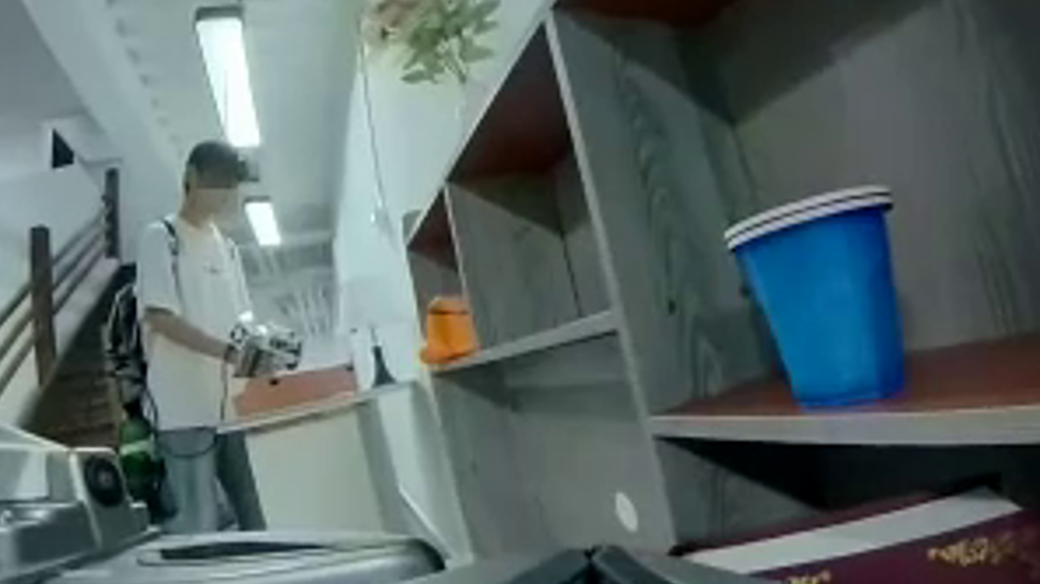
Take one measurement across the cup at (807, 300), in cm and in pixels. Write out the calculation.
True size ≈ 5.8 cm
Edges: (759, 304), (895, 293)
Size in pixels = sqrt((895 - 759)^2 + (304 - 293)^2) = 136 px
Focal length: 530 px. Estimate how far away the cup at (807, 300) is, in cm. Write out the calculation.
Distance from the camera = focal length * true size / size in pixels = 530 * 5.8 / 136 = 22.6 cm
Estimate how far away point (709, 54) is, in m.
0.390
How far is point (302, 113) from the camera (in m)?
2.998
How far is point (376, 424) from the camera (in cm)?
131.2
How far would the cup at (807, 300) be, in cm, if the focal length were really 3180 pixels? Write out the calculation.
Distance from the camera = focal length * true size / size in pixels = 3180 * 5.8 / 136 = 135.6 cm
